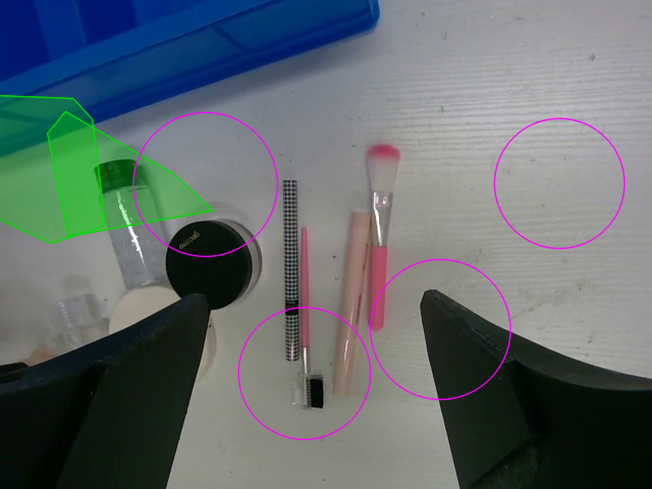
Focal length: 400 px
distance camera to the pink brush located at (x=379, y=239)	267 mm
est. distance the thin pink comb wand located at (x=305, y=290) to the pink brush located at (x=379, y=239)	64 mm
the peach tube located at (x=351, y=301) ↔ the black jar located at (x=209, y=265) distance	100 mm
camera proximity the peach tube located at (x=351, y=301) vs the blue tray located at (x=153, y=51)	The blue tray
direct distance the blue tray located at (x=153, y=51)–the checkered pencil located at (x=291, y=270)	155 mm
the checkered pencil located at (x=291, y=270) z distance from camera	281 mm
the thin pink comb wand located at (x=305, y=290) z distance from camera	285 mm
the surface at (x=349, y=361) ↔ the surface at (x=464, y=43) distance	220 mm
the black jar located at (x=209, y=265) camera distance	274 mm
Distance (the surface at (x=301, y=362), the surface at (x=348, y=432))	63 mm
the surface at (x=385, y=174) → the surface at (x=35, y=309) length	320 mm
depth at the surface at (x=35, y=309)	346 mm
